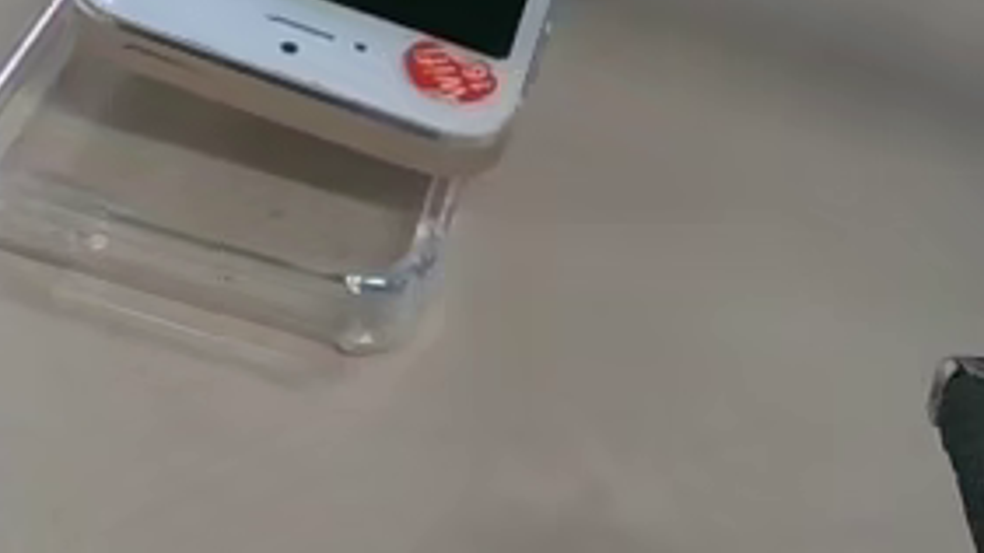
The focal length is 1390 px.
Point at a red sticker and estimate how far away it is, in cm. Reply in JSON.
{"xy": [442, 71], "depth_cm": 16.1}
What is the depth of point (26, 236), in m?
0.151
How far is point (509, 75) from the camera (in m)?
0.163
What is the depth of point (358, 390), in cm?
14.4
